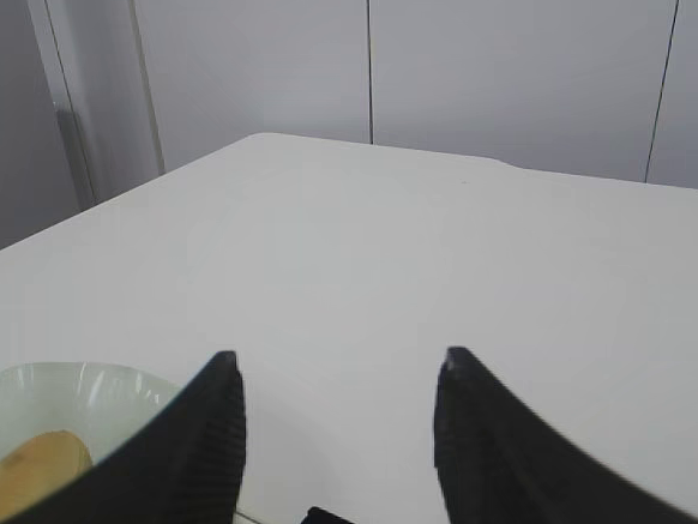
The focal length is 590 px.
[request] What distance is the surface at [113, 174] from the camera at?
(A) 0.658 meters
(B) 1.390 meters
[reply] B
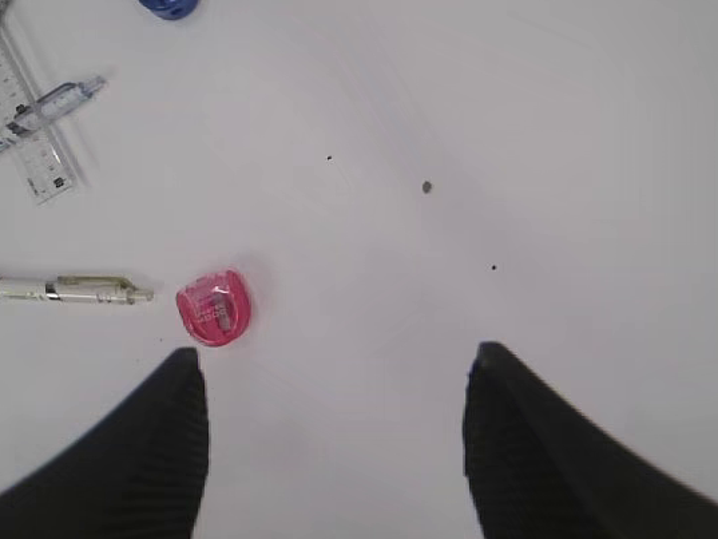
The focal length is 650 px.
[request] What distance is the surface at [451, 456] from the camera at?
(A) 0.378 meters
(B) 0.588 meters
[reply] A
